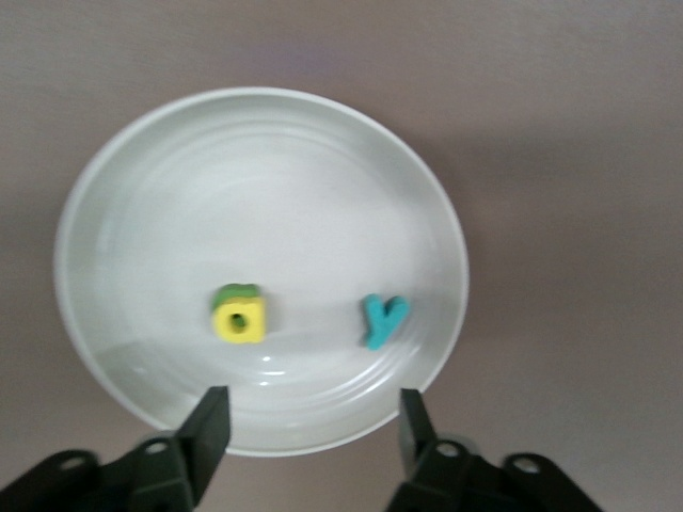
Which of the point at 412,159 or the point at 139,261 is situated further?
the point at 139,261

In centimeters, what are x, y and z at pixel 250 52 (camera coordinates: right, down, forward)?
(-4.3, -9.4, 18.9)

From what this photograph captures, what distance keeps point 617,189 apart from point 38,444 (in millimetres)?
375

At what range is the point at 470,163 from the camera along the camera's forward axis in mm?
214

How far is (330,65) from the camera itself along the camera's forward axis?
0.193 meters

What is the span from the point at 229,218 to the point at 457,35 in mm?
141

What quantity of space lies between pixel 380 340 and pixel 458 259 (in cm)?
6.5

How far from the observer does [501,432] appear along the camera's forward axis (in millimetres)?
280

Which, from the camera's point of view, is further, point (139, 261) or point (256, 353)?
point (256, 353)

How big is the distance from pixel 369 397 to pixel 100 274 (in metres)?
0.160

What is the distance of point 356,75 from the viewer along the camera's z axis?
0.642ft

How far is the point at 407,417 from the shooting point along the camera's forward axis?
13.2cm

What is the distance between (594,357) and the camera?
26.3 centimetres

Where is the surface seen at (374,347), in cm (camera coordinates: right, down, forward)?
(1.7, 5.1, 23.6)

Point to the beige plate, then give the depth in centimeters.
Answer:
(128,191), 19.2 centimeters

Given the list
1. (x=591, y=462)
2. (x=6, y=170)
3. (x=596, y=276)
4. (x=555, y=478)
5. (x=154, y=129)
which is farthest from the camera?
(x=591, y=462)

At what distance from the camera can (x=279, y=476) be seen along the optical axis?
0.279m

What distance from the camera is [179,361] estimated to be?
0.766 feet
